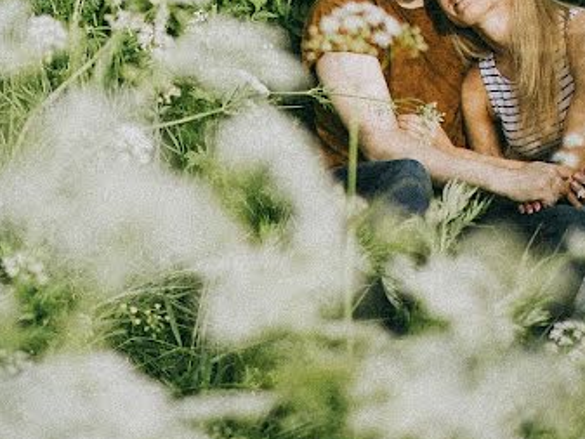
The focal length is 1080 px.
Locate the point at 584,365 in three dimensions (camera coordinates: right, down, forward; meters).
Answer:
(0.72, 0.36, 2.85)

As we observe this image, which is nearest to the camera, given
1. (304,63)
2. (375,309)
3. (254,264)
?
(254,264)

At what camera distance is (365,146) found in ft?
12.6

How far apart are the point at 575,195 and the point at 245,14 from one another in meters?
1.33

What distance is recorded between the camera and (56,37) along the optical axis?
2.87m

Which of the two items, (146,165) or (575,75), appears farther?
(575,75)

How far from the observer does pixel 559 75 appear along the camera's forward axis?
13.2 feet

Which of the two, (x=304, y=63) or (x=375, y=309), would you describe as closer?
(x=375, y=309)

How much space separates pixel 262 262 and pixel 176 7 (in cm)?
157

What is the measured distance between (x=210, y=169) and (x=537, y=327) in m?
1.16

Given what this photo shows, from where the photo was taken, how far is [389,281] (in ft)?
10.2

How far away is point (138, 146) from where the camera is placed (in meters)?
2.75

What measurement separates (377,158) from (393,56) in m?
0.47

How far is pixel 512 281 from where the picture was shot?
3.43 metres

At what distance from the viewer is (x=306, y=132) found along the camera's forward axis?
3903mm

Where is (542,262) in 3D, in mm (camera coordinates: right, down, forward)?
(710, 122, 3266)

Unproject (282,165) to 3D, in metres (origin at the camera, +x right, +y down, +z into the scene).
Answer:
(-0.03, -0.16, 3.21)

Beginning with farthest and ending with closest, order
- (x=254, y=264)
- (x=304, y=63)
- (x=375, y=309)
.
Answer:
(x=304, y=63), (x=375, y=309), (x=254, y=264)

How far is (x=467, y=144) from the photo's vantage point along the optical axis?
14.0 feet

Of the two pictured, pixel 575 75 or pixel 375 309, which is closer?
pixel 375 309

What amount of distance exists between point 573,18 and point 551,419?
2.12 m

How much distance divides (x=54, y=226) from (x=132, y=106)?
64 cm

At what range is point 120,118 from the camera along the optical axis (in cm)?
320
